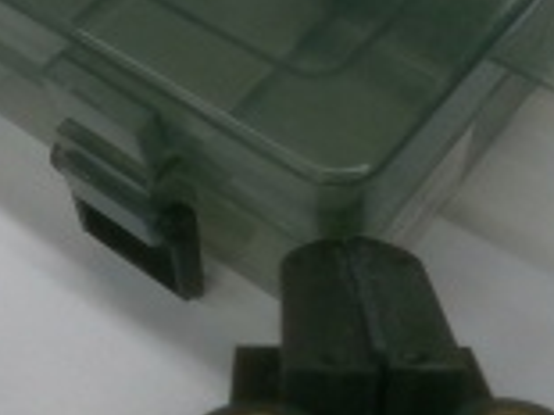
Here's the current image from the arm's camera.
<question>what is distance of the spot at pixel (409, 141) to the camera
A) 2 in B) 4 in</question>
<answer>B) 4 in</answer>
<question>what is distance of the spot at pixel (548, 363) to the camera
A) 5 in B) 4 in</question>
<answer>A) 5 in</answer>
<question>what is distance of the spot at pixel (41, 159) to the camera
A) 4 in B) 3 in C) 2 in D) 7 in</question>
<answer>D) 7 in</answer>
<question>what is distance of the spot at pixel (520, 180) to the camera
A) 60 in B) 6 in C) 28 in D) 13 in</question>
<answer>B) 6 in</answer>
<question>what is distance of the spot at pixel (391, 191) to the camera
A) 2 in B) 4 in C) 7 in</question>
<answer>B) 4 in</answer>
